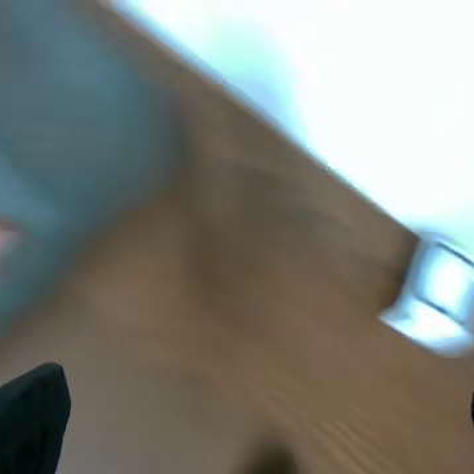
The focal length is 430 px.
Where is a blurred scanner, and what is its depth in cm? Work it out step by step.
Pixel: (443, 292)
Edges: (422, 345), (466, 256)
Span in pixels = sqrt((466 - 422)^2 + (345 - 256)^2) = 99 px
Actual span ≈ 13.7 cm
Distance = focal length * actual span / span in pixels = 430 * 13.7 / 99 = 59.5 cm
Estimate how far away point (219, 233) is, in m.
0.54
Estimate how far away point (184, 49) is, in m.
0.61
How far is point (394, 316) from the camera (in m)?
0.59
